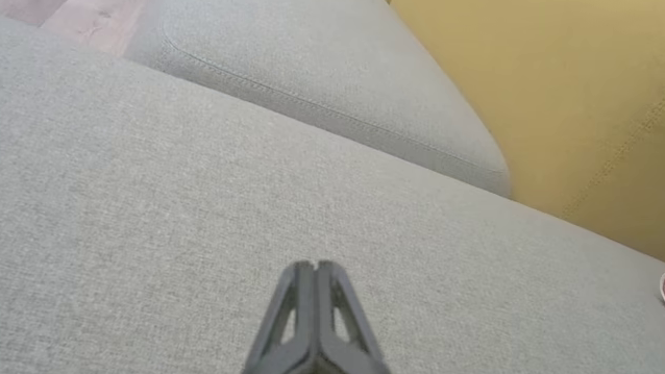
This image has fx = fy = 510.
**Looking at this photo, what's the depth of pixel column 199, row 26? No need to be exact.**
Close to 25 in.

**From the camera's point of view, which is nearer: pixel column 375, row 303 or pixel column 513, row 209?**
I'd say pixel column 375, row 303.

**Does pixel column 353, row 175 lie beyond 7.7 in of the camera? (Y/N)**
Y

